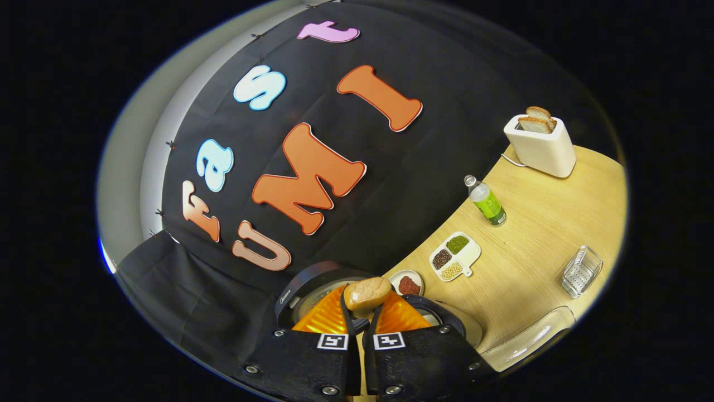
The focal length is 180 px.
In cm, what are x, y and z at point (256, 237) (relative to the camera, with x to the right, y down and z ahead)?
(-46.9, 16.6, 71.4)

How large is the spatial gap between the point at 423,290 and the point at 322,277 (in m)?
0.427

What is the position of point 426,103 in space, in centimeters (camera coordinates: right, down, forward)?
(25.1, -42.9, 52.3)

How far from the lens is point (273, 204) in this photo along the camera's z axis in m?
0.645

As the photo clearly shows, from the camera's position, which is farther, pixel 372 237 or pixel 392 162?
pixel 372 237

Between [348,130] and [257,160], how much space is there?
1.195 ft

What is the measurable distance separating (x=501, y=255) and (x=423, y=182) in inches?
16.38

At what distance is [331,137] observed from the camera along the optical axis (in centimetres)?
57.1

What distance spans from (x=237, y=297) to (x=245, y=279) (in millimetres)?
152

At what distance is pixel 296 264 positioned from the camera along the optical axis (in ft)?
2.579

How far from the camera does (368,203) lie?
2.198 feet

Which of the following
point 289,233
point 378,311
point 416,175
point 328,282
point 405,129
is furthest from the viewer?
point 289,233

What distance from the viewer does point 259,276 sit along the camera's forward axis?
86.4cm

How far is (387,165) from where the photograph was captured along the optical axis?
61.9 cm

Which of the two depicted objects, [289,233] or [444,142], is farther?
[289,233]

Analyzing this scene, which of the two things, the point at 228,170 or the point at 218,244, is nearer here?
the point at 228,170

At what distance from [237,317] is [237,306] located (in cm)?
9.0

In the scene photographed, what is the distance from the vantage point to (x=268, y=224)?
686 millimetres

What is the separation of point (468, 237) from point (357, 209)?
416 millimetres

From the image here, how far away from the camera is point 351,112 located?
54.0cm

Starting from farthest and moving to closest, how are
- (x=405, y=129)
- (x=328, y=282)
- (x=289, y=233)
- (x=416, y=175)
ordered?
(x=289, y=233) → (x=416, y=175) → (x=405, y=129) → (x=328, y=282)

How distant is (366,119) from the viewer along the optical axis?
55.3 centimetres

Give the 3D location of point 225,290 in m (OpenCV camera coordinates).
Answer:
(-0.781, 0.568, 0.707)
